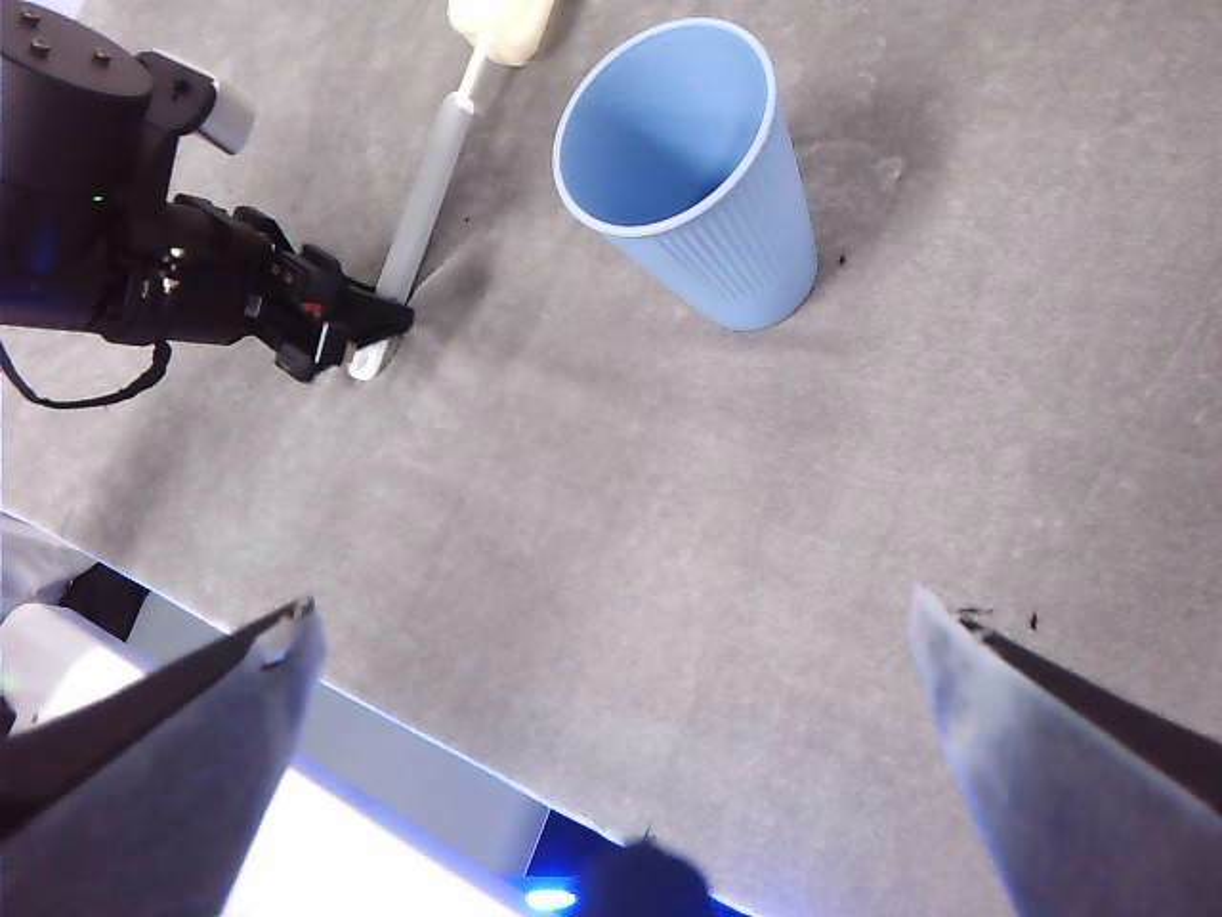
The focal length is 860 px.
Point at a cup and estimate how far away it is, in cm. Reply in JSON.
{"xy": [673, 153], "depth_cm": 35.2}
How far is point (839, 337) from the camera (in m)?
0.36
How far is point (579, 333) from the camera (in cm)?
41.9
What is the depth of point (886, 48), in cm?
38.8
